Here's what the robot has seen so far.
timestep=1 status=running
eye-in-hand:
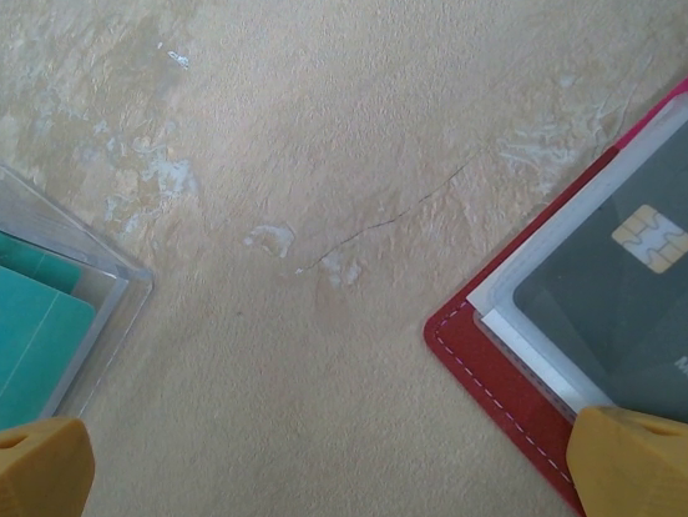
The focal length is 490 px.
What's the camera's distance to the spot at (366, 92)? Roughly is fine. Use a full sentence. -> The camera sees the spot at (366, 92) at a depth of 0.13 meters.
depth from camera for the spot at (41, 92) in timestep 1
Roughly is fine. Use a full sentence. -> The distance between the lens and the spot at (41, 92) in timestep 1 is 0.19 meters.
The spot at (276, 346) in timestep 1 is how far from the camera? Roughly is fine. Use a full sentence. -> Relative to the camera, the spot at (276, 346) in timestep 1 sits at a depth of 0.13 meters.
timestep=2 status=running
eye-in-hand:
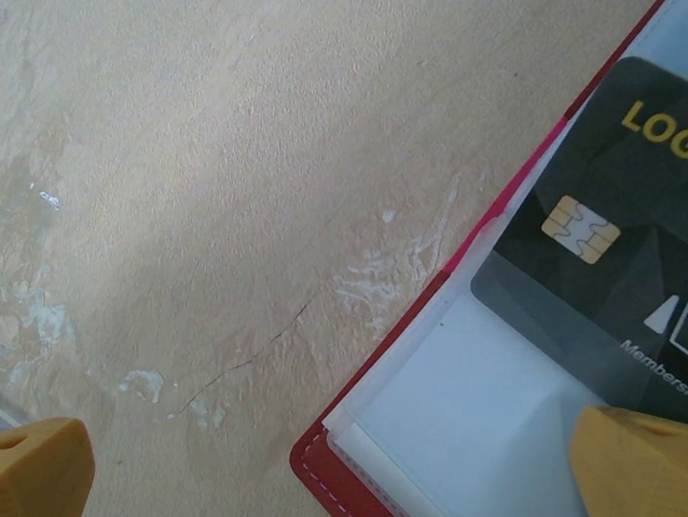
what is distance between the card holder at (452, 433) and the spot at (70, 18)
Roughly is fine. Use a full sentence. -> The distance from the card holder at (452, 433) to the spot at (70, 18) is 0.20 meters.
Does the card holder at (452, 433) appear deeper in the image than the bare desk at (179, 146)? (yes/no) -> No.
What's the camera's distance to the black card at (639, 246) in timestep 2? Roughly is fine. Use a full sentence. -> Seen from the camera, the black card at (639, 246) in timestep 2 lies at a depth of 0.09 meters.
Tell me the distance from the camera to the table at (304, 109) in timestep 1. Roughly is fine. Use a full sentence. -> The table at (304, 109) in timestep 1 sits 0.14 meters from the camera.
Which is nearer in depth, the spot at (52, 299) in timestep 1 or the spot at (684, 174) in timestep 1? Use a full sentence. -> Of the spot at (684, 174) in timestep 1 and the spot at (52, 299) in timestep 1, the one nearer the lens is the spot at (684, 174) in timestep 1.
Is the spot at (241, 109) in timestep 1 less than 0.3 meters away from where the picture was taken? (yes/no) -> Yes.
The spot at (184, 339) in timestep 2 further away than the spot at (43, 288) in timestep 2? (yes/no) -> No.
